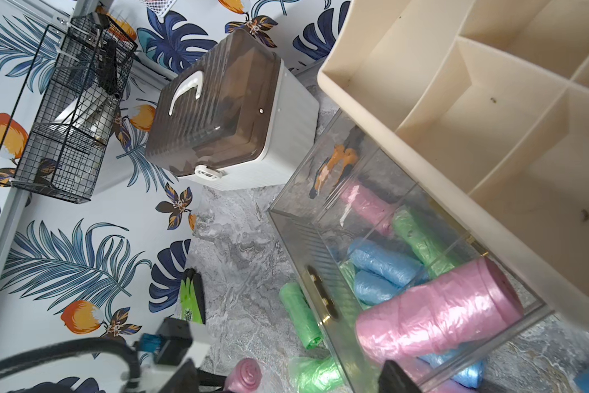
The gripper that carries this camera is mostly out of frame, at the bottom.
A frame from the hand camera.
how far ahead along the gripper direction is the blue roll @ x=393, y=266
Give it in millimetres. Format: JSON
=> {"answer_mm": 239}
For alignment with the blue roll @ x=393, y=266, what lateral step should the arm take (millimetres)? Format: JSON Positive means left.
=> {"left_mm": -131}
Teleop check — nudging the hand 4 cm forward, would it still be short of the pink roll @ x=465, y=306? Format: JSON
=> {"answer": true}
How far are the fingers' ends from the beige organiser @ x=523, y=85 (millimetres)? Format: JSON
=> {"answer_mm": 147}
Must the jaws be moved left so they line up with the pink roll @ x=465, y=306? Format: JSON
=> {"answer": false}
